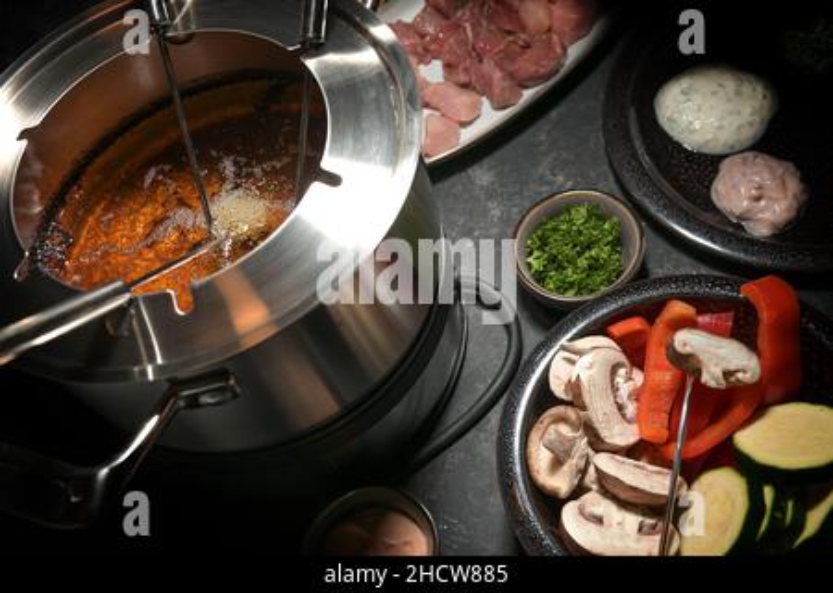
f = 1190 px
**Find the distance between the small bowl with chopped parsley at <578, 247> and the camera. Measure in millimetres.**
about 686 mm

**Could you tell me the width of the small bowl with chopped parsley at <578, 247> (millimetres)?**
about 75 mm

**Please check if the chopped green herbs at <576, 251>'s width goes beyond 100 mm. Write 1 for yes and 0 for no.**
0

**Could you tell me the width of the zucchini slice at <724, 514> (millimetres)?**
about 43 mm

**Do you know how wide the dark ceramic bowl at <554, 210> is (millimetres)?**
about 76 mm

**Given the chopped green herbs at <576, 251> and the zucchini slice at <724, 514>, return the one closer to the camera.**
the zucchini slice

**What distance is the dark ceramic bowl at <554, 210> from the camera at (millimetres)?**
about 699 mm

